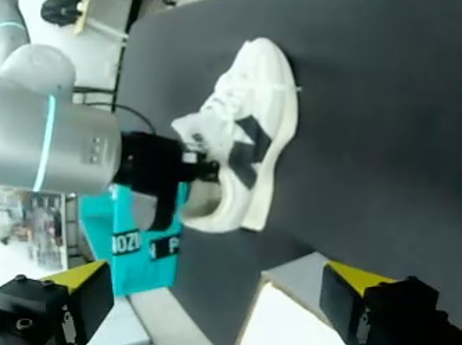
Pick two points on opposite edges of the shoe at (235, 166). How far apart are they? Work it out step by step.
True size ≈ 24.6 cm
Edge pixels: (235, 57), (235, 229)
Apparent size = 229 - 57 = 172 px
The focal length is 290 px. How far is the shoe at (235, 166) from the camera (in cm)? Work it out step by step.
Distance = focal length · true size / apparent size = 290 · 24.6 / 172 = 41.5 cm
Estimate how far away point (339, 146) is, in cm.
33.7
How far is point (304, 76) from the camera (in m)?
0.38
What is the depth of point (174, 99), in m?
0.68
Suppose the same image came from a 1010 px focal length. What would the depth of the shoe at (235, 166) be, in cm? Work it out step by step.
Distance = focal length · true size / apparent size = 1010 · 24.6 / 172 = 144.5 cm
